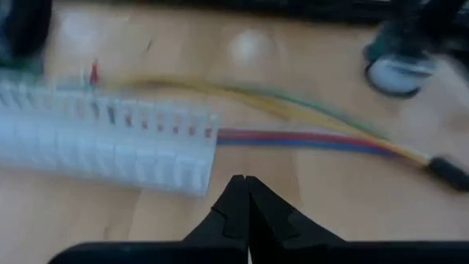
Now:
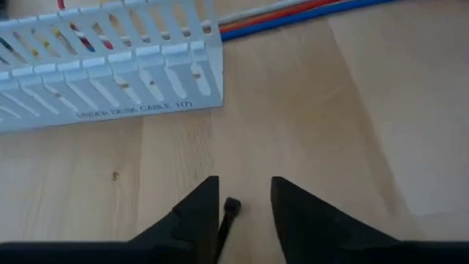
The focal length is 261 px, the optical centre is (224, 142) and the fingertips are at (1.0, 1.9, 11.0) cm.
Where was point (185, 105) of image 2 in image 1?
[177, 189]
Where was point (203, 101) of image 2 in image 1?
[192, 191]
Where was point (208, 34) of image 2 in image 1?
[208, 137]
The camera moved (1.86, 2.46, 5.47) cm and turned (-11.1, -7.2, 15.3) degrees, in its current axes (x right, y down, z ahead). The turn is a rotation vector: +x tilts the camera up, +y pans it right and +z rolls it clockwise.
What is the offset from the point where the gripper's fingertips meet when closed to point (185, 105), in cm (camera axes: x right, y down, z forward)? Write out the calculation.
Same point in image 1: (177, 189)
Lens distortion: small
With the camera's turn undone = (177, 189) rotated by (11.1, 7.2, -15.3) degrees = (218, 144)
Disparity in y = 144 - 105 = 39 px
Pixels from centre = 144 - 142 = 2 px
Depth = (focal length × move down - pixels from centre × move ahead) / disparity = (261 × 2.46 - 2 × 5.47) / 39 = (642.06 - 10.94) / 39 = 631.12 / 39 = 16.2 cm
Right of the camera = (x - centre x) × depth / focal length = (185 - 224) × 16.2 / 261 = -2.4 cm
Down from the camera = (y - centre y) × depth / focal length = (105 - 142) × 16.2 / 261 = -2.3 cm
Offset = (right, down, depth) - fingertips = (-2.4, -2.3, 16.2) - (1.0, 1.9, 11.0) = (-3.4, -4.2, 5.2) cm
Is that point where the fingertips would close? no
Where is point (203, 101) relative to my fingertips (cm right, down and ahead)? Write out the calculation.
Same point in image 1: (192, 191)
Lens distortion: small
With the camera's turn undone = (192, 191) rotated by (11.1, 7.2, -15.3) degrees = (232, 142)
Disparity in y = 142 - 101 = 41 px
Pixels from centre = 142 - 142 = 0 px
Depth = (focal length × move down - pixels from centre × move ahead) / disparity = (261 × 2.46 - 0 × 5.47) / 41 = (642.06 - 0) / 41 = 642.06 / 41 = 15.7 cm
Right of the camera = (x - centre x) × depth / focal length = (203 - 224) × 15.7 / 261 = -1.3 cm
Down from the camera = (y - centre y) × depth / focal length = (101 - 142) × 15.7 / 261 = -2.5 cm
Offset = (right, down, depth) - fingertips = (-1.3, -2.5, 15.7) - (1.0, 1.9, 11.0) = (-2.3, -4.4, 4.7) cm
Is that point where the fingertips would close? no
